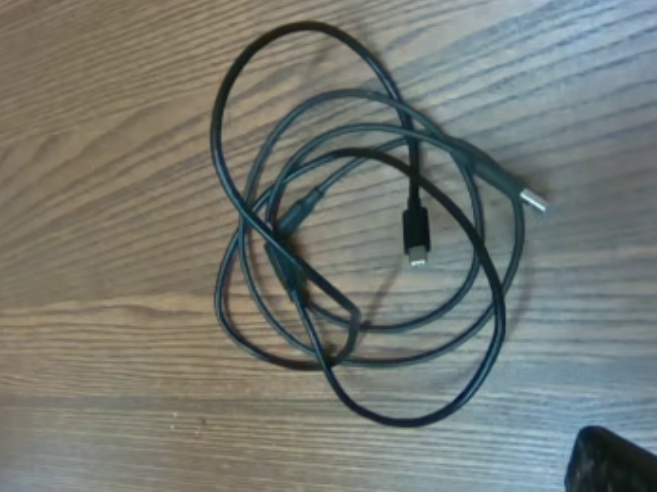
distant one of the point at (493,392), the point at (165,413): point at (165,413)
more distant of the point at (521,464) / the point at (101,477): point at (101,477)
viewer distance to the point at (504,23) (inches): 11
